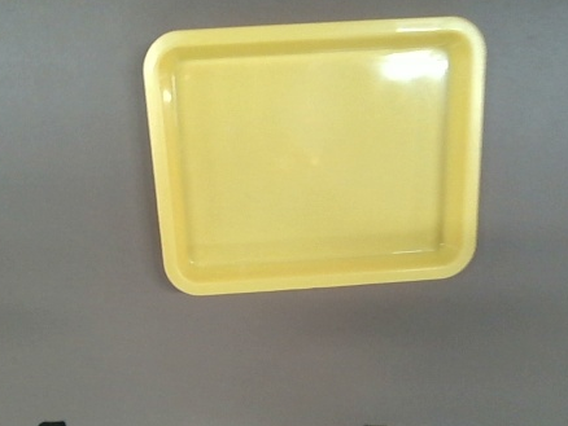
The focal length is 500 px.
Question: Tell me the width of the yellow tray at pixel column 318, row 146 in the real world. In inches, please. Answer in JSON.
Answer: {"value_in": 13}

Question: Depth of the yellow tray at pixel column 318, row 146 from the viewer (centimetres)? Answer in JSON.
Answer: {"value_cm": 53}

